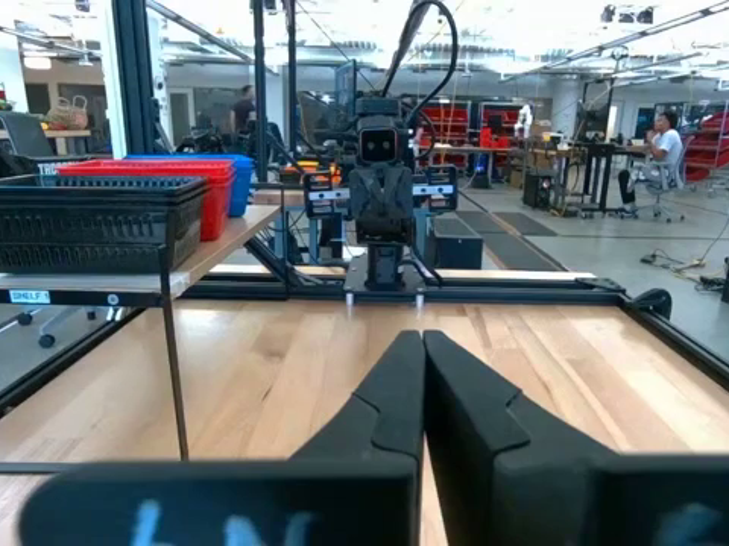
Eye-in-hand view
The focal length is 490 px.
Estimate how far from the lens the point at (460, 257) is.
A) 267.6 cm B) 74.6 cm C) 39.4 cm D) 141.3 cm
A
How far is it from the pale light-wood shelf panel at (78, 284) over to the point at (585, 422)?
A) 20.4 cm B) 43.8 cm
B
Between the point at (670, 251) and the point at (460, 257), how far is it?
A) 214.3 cm B) 114.0 cm C) 403.0 cm
A
